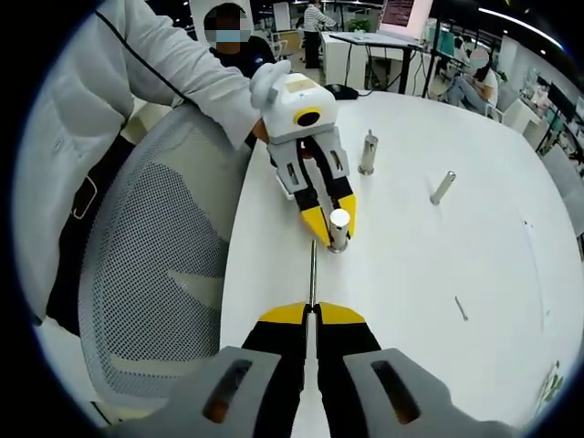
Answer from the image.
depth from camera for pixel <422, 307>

180 mm.

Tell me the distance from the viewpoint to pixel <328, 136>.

206 mm.

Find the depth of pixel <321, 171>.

230 mm.

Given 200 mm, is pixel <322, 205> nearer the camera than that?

No.

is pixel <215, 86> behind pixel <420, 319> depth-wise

Yes.

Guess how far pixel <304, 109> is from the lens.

148 mm.

